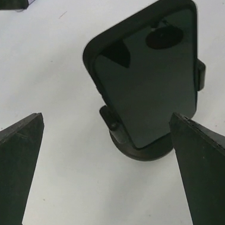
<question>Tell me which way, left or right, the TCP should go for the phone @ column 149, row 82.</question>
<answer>right</answer>
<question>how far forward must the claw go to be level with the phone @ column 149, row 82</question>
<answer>about 4.7 centimeters</answer>
